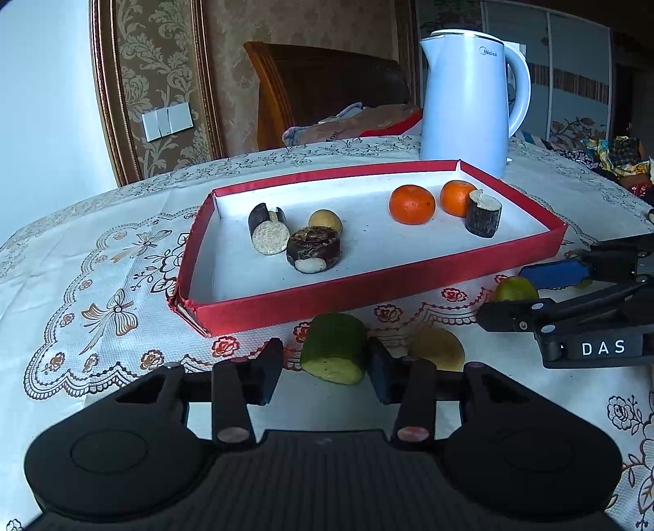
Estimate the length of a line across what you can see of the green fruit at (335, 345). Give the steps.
Actual size ~ 3.4 cm
Endpoints: (330, 381), (340, 313)
Size in the image = sqrt((340 - 330)**2 + (381 - 313)**2) = 69 px
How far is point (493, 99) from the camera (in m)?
0.345
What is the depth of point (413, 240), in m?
0.261
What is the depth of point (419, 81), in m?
2.941
